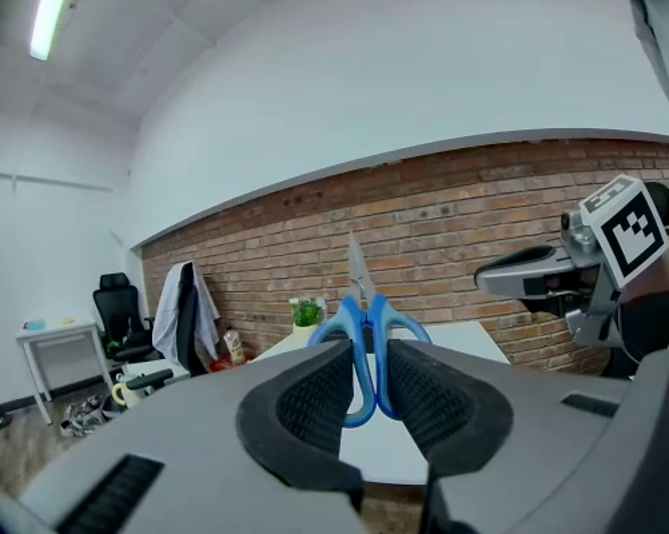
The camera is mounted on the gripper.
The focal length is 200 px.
**closer to camera: pixel (325,290) or pixel (478,131)?**
Going with pixel (478,131).

**How far from the camera would you say pixel (319,178) is?**
Depth: 85.5 cm.

**Looking at this photo, what's the depth of pixel (214,191)?**
Roughly 105.7 cm from the viewpoint.

**What's the depth of pixel (218,325) in this frame?**
About 138.7 cm.

**How far from pixel (325,290) is pixel (218,325)?**
Estimated: 95.3 cm.

**depth of pixel (452,114)**
I'd say 51.0 cm.

**How far off is pixel (550,252) from whoever took this picture?**
Looks like 14.0 cm.

